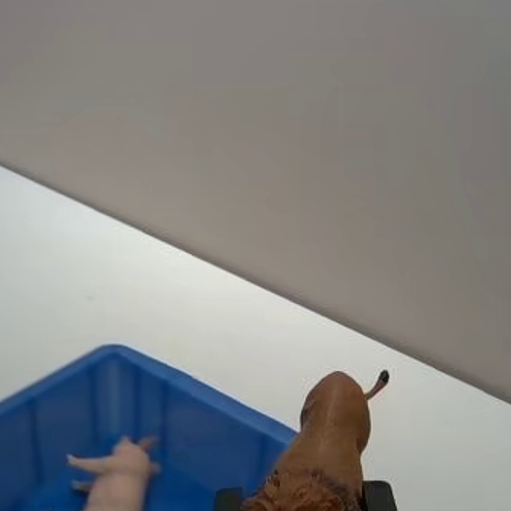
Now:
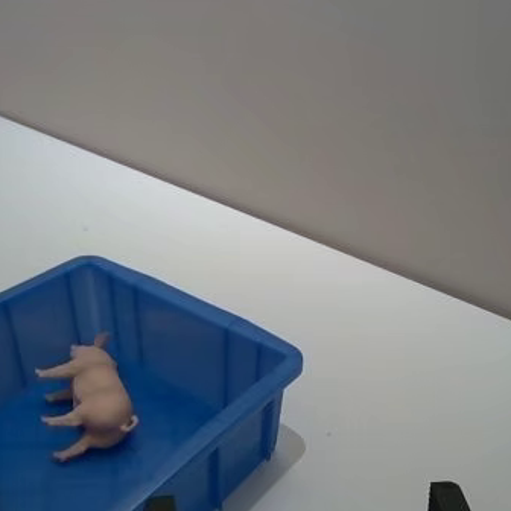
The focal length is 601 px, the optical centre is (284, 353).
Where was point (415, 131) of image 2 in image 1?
[436, 222]
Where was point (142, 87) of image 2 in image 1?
[152, 151]
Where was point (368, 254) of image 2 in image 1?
[379, 334]
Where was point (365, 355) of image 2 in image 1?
[385, 447]
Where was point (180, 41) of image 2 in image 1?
[197, 112]
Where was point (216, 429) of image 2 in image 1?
out of view
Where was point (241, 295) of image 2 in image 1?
[255, 377]
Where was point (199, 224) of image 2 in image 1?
[209, 294]
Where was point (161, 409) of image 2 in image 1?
[185, 509]
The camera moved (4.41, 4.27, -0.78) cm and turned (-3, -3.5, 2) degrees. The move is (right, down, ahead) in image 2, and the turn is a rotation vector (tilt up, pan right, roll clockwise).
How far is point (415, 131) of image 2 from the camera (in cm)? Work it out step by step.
In image 1: (436, 222)
Lens distortion: small
With the camera's turn undone = (436, 222) rotated by (3, 3.5, -2) degrees = (473, 180)
Disparity in x = 473 - 415 = 58 px
Pixels from centre = 473 - 284 = 189 px
Depth = (focal length × move right - pixels from centre × move ahead) / disparity = (601 × 4.41 - 189 × (-0.78)) / 58 = (2650.41 - (-147.42)) / 58 = 2797.83 / 58 = 48.2 cm
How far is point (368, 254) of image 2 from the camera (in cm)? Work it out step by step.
In image 1: (379, 334)
Lens distortion: small
With the camera's turn undone = (379, 334) rotated by (3, 3.5, -2) degrees = (416, 298)
Disparity in x = 416 - 368 = 48 px
Pixels from centre = 416 - 284 = 132 px
Depth = (focal length × move right - pixels from centre × move ahead) / disparity = (601 × 4.41 - 132 × (-0.78)) / 48 = (2650.41 - (-102.96)) / 48 = 2753.37 / 48 = 57.4 cm
